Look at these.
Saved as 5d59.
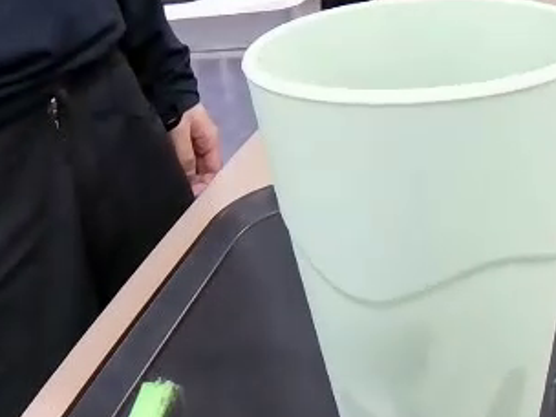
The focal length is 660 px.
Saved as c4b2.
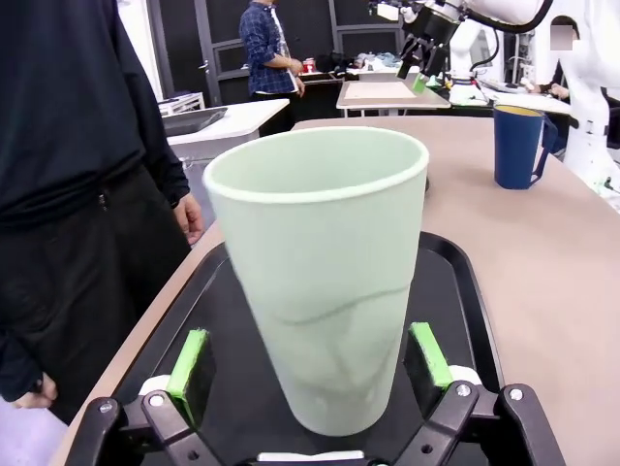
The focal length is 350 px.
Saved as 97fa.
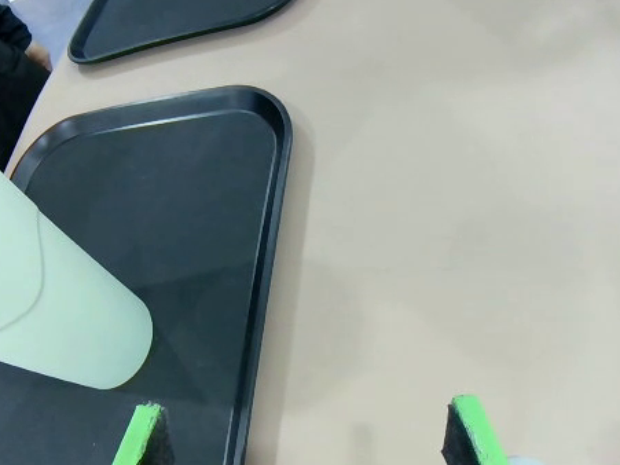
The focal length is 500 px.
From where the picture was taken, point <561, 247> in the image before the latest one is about 12.7 in away.
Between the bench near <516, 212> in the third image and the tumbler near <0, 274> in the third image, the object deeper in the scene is the bench.
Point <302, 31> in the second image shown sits 158.8 in from the camera.
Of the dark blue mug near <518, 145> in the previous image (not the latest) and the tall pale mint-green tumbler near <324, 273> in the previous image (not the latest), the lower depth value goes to the tall pale mint-green tumbler.
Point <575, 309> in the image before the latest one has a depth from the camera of 9.6 in.
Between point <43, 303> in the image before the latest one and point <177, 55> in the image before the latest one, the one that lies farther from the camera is point <177, 55> in the image before the latest one.
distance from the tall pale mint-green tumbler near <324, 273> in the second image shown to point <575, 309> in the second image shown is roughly 10.6 in
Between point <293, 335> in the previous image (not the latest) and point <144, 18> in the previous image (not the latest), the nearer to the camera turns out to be point <293, 335> in the previous image (not the latest).
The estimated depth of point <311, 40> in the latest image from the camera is 15.3 in.
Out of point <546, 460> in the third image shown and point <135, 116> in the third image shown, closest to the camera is point <546, 460> in the third image shown.
